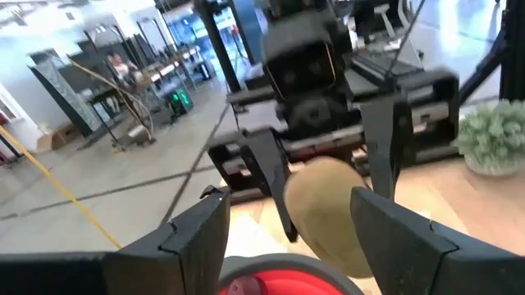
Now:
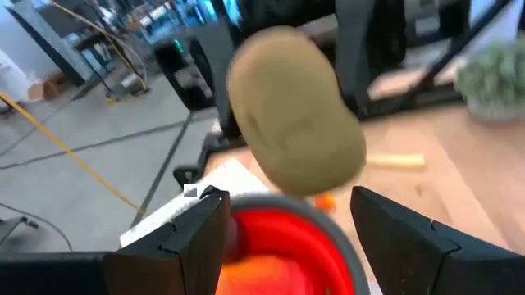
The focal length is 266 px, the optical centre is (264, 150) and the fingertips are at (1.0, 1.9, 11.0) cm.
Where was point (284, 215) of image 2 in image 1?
[301, 275]
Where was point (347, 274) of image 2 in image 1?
out of view
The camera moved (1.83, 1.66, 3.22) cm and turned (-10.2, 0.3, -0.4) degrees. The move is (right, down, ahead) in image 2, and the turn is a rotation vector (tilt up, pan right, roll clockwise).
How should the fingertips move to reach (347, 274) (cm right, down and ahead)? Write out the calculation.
Match in image 1: out of view, so can't triangulate
Estimated depth ≈ 19.2 cm
Right of the camera = (x - centre x) × depth / focal length = (347 - 264) × 19.2 / 266 = 6.0 cm
Down from the camera = (y - centre y) × depth / focal length = (274 - 150) × 19.2 / 266 = 9.0 cm
Offset = (right, down, depth) - fingertips = (6.0, 9.0, 19.2) - (1.0, 1.9, 11.0) = (5.0, 7.1, 8.2) cm
Would the fingertips close on that exact spot? no
